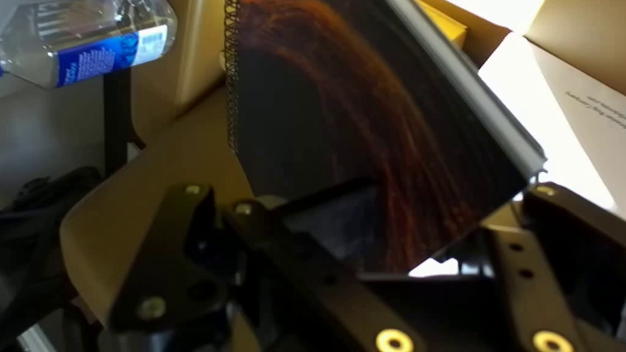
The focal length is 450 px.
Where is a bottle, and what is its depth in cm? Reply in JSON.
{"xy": [76, 37], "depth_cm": 37.6}
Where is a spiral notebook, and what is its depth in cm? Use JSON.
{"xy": [363, 103], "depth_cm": 12.9}
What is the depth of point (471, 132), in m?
0.10
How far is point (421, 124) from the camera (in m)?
0.11
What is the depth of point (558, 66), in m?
0.44
